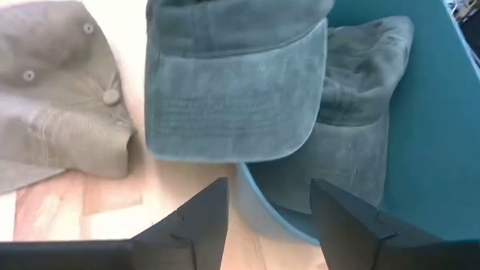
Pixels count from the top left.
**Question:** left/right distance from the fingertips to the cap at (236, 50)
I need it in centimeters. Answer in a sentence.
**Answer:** To be in line with the cap at (236, 50), the fingertips should slide 1.8cm left.

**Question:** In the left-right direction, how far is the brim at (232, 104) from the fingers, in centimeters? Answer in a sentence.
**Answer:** The side offset from the fingertips to the brim at (232, 104) works out to 2.1cm left.

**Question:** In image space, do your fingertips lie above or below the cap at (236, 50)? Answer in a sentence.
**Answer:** The fingertips appear below the cap at (236, 50) in the frame.

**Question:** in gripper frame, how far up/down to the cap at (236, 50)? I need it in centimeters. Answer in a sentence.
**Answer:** The up/down move of the end effector in its own frame that lines it up with the cap at (236, 50) is 5.4cm up.

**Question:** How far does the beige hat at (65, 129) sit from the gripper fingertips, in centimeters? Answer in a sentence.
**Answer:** The Euclidean distance from the gripper fingertips to the beige hat at (65, 129) is 15.3cm.

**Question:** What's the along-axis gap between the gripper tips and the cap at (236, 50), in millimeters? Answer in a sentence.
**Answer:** Along where the gripper points, the separation between its tips and the cap at (236, 50) is 70mm.

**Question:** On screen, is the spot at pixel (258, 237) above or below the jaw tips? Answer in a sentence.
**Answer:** In the photo, the spot at pixel (258, 237) is below the jaw tips.

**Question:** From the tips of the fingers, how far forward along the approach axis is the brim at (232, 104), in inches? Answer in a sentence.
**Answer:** In the pointing direction, the distance still to close between the jaws and the brim at (232, 104) is 2.4in.

